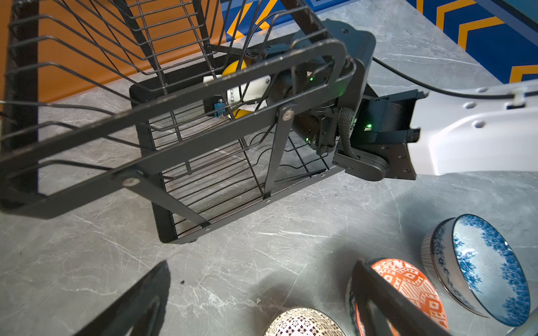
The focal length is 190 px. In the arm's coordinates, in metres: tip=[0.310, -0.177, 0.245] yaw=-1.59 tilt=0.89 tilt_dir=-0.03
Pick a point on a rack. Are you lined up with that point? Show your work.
Rack: at (193, 152)
Going straight down, the gripper lands at: (258, 261)
Gap right in the picture ≈ -0.040 m
Gap up in the picture ≈ 0.060 m
Picture right, in the arm's axes = (cos(yaw), sin(yaw)) = (cos(-1.59), sin(-1.59)) = (-0.019, -1.000)
Picture up, in the arm's axes = (-sin(yaw), cos(yaw)) = (1.000, -0.019)
Move = gap right × picture right + gap up × picture up = -0.040 × (-0.019, -1.000) + 0.060 × (1.000, -0.019) = (0.061, 0.039) m
Goal = tip + move = (0.310, -0.177) + (0.061, 0.039) = (0.371, -0.138) m
Distance to move = √(0.061² + 0.039²) = 0.072 m
Lined up (within 0.02 m)? 0.072 ≥ 0.02, so no
